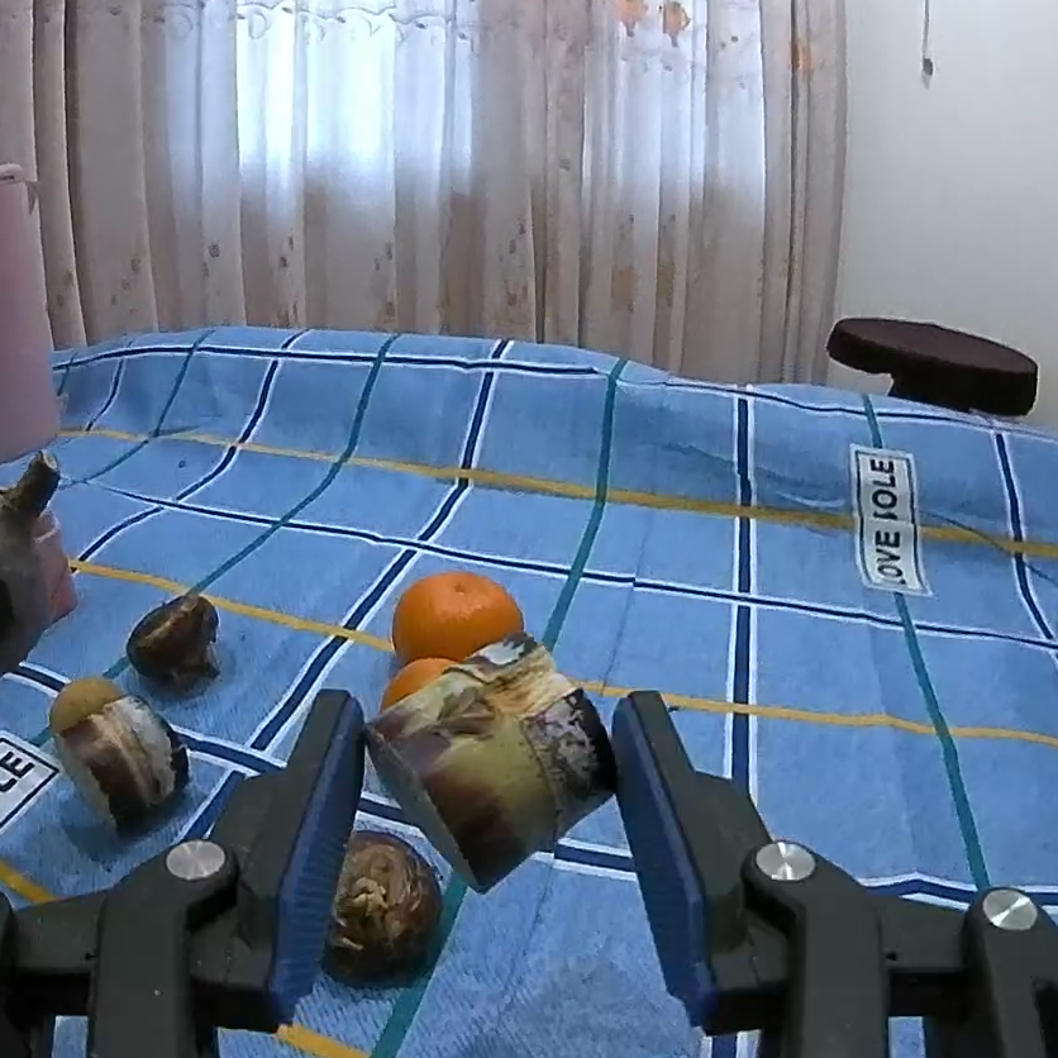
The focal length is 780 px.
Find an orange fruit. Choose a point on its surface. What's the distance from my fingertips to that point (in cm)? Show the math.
Where the fingertips would meet: at (488, 725), depth ≈ 12.9 cm
Orange fruit: at (448, 613), depth ≈ 26.8 cm
Forward = object depth - fingertip depth = 26.8 - 12.9 = 13.9 cm
Right of the fingertips ≈ -1.3 cm
Down from the fingertips ≈ -0.1 cm
Total distance = √(forward² + right² + down²) = √(13.9² + (-1.3)² + (-0.1)²) = 14.0 cm
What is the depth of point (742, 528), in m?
0.381
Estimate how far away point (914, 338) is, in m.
1.859
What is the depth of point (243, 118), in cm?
109.2
